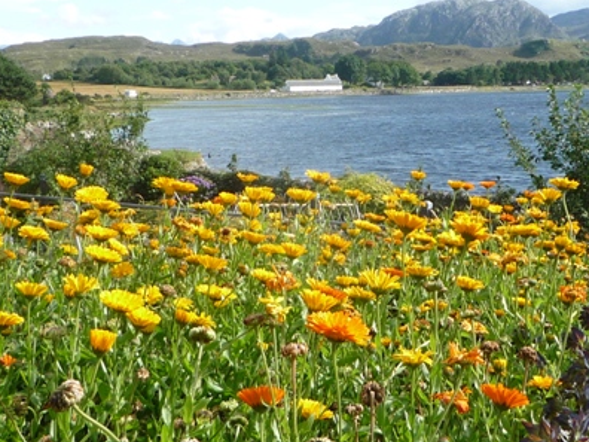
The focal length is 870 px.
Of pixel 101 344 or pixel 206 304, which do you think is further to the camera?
pixel 206 304

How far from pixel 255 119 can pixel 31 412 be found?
73.9 m

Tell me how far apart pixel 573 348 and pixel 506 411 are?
265mm

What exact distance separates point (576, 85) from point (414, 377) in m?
11.1

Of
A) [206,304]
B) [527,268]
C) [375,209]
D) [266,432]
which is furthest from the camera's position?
[375,209]

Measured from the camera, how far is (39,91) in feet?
165

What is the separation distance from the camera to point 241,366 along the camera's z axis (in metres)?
2.73

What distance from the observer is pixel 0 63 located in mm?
48067

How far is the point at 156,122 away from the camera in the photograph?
72932 millimetres

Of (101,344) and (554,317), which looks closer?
(101,344)

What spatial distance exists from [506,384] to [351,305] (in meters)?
0.55

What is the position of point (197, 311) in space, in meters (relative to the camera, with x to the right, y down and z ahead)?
(-0.31, 0.29, 2.75)

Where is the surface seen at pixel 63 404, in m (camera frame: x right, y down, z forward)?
(-0.42, 0.33, 1.58)

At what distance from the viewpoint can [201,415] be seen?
213cm

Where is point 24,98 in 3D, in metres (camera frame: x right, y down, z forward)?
(-14.11, -6.37, 45.37)

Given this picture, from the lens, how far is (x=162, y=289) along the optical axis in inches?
108

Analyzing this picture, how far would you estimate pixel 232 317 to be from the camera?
317 cm

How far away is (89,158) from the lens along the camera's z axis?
1862cm

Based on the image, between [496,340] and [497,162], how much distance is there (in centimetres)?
3220

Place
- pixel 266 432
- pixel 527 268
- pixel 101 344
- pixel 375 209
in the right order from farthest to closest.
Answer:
1. pixel 375 209
2. pixel 527 268
3. pixel 266 432
4. pixel 101 344

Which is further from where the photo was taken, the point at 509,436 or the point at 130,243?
the point at 130,243

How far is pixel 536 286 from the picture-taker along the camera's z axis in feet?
12.4

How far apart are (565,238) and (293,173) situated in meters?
25.2
